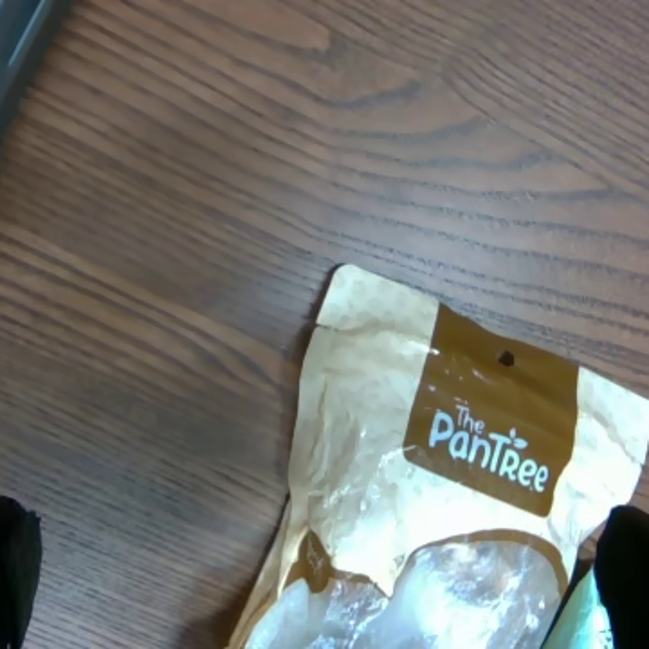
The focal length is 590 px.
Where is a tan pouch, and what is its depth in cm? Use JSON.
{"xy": [471, 444], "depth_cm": 21.6}
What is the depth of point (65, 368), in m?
0.229
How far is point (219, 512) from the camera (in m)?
0.240
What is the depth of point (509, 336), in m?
0.245
